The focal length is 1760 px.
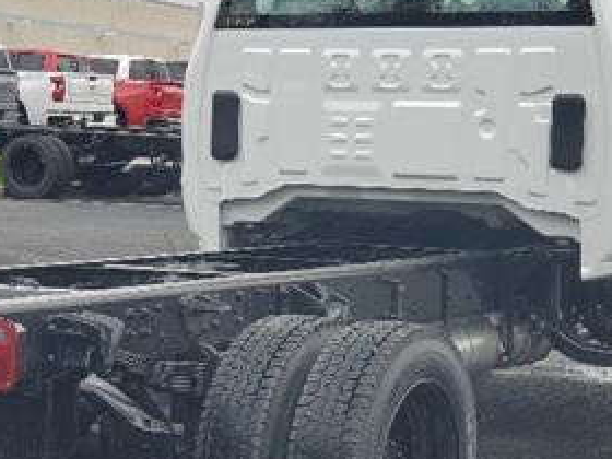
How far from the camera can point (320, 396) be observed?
17.0ft

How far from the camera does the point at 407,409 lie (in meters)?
5.65

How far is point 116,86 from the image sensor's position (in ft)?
95.8

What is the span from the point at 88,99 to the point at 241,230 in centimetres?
2637

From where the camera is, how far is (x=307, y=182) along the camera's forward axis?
292 inches

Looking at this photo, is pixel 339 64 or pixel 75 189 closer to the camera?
pixel 339 64

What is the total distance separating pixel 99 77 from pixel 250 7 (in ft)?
88.3

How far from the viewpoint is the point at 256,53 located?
747 centimetres

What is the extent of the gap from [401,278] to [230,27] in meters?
1.61

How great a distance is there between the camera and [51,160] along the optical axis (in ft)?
71.6

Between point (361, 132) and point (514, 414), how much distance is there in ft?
7.65

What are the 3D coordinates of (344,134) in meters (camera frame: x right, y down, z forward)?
(0.16, -0.39, 7.28)

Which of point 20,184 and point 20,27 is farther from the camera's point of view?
point 20,27

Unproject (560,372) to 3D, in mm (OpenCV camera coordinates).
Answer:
(1494, 841, 10342)

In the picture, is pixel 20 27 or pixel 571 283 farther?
pixel 20 27

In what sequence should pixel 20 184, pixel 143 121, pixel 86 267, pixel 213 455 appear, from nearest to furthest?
1. pixel 213 455
2. pixel 86 267
3. pixel 20 184
4. pixel 143 121

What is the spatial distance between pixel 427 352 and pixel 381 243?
2203 millimetres

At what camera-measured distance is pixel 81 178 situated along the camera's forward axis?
898 inches

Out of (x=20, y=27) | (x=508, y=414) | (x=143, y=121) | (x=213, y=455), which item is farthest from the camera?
(x=20, y=27)

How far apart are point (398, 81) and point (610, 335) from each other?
1.63 metres

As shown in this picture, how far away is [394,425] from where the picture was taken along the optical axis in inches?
222

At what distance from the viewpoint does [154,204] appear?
73.0ft

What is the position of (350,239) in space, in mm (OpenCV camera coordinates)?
(200, 44, 7878)
